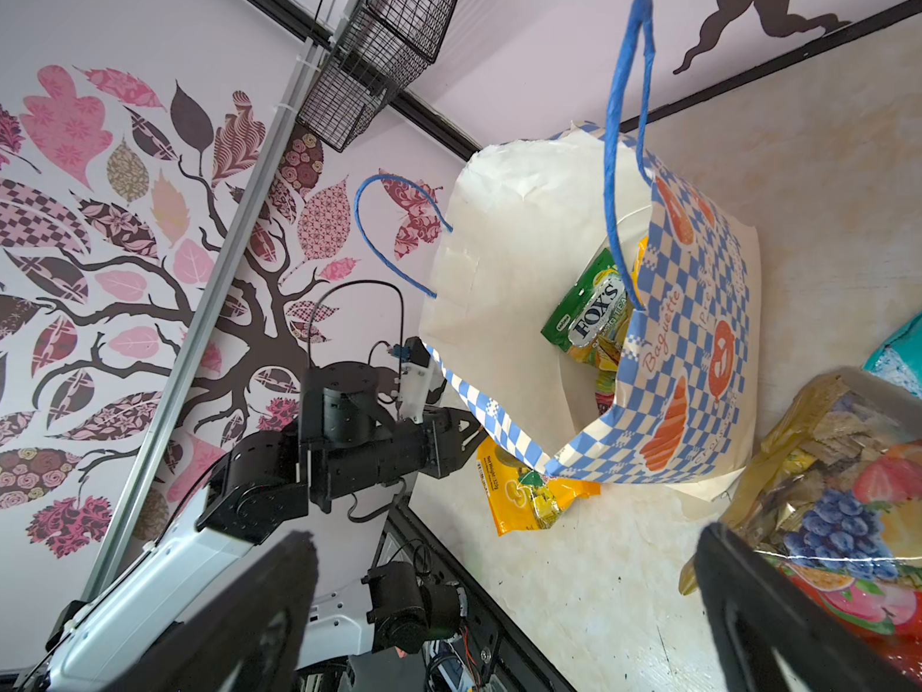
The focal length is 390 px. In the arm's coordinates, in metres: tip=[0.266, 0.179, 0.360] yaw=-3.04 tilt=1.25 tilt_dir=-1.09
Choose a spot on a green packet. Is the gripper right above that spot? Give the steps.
Green packet: pixel (585, 327)
Going straight down, the gripper lands at: (845, 602)
Gap right in the picture: about -0.169 m
Gap up in the picture: about 0.287 m
Picture right, in the arm's axes = (cos(yaw), sin(yaw)) = (cos(-3.04), sin(-3.04)) = (-0.995, -0.101)
Picture up, in the arm's axes = (-sin(yaw), cos(yaw)) = (0.101, -0.995)
Move = gap right * picture right + gap up * picture up = -0.169 * (-0.995, -0.101) + 0.287 * (0.101, -0.995) = (0.197, -0.268) m
New position = tip + move = (0.266, 0.179) + (0.197, -0.268) = (0.463, -0.089) m
Length of the move = sqrt(0.197^2 + (-0.268)^2) = 0.333 m
Lined up (within 0.02 m)? 0.333 >= 0.02, so no
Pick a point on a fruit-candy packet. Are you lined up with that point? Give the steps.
Fruit-candy packet: pixel (530, 497)
Going straight down, the gripper lands at: (845, 602)
Gap right in the picture: about -0.294 m
Gap up in the picture: about 0.111 m
Picture right, in the arm's axes = (cos(yaw), sin(yaw)) = (cos(-3.04), sin(-3.04)) = (-0.995, -0.101)
Picture up, in the arm's axes = (-sin(yaw), cos(yaw)) = (0.101, -0.995)
Move = gap right * picture right + gap up * picture up = -0.294 * (-0.995, -0.101) + 0.111 * (0.101, -0.995) = (0.304, -0.081) m
New position = tip + move = (0.266, 0.179) + (0.304, -0.081) = (0.570, 0.098) m
Length of the move = sqrt(0.304^2 + (-0.081)^2) = 0.315 m
Lined up (within 0.02 m)? 0.315 >= 0.02, so no
